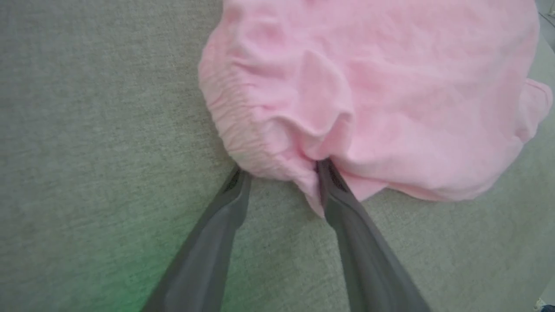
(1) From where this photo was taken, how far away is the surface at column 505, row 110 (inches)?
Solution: Around 6 inches.
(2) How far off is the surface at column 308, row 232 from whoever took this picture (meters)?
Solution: Close to 0.10 meters.
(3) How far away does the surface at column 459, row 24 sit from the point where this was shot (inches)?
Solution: I'd estimate 6 inches.
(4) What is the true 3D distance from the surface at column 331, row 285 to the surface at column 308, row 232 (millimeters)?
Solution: My estimate is 27 millimeters.
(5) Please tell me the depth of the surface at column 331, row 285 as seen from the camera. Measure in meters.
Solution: Roughly 0.10 meters from the viewpoint.
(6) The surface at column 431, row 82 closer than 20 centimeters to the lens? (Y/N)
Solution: Y
